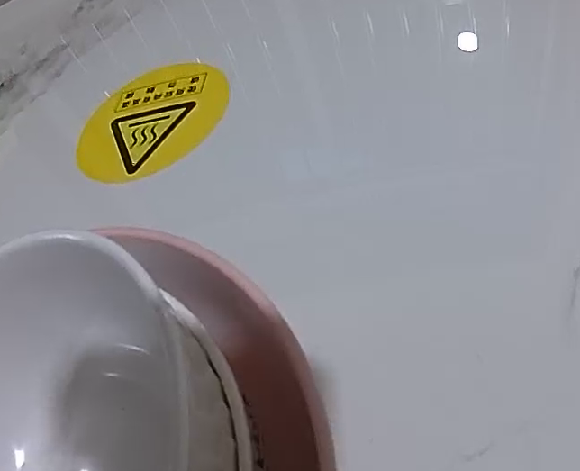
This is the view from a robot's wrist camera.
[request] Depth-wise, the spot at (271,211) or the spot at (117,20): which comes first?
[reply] spot at (271,211)
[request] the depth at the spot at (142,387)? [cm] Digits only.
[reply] 14.2
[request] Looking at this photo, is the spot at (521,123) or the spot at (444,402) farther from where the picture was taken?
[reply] spot at (521,123)
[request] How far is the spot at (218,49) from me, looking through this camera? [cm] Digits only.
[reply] 34.3
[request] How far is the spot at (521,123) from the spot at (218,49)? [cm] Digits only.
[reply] 19.0
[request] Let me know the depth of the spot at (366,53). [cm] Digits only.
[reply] 30.3
